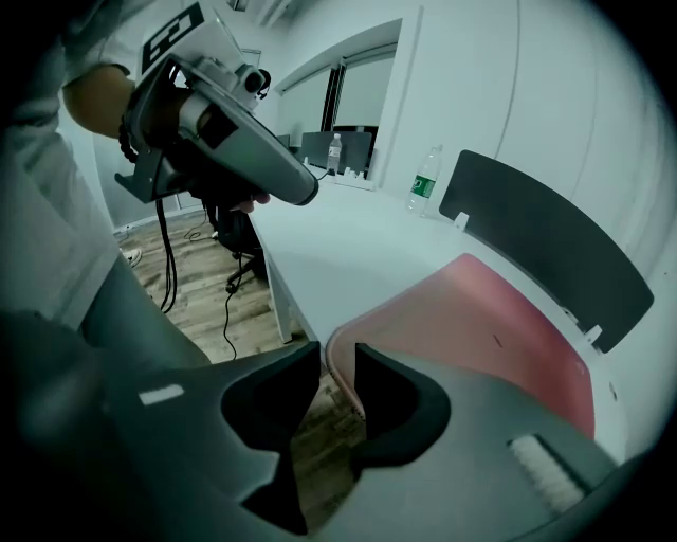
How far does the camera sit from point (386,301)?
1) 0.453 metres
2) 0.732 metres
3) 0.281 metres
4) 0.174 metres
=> 4
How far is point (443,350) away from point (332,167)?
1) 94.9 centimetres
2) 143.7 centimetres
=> 1
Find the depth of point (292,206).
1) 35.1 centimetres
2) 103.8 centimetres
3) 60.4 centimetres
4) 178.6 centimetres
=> 1
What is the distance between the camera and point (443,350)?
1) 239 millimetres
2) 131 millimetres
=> 2
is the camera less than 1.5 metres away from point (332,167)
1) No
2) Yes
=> 2
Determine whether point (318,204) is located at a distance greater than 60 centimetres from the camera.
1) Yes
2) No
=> 2
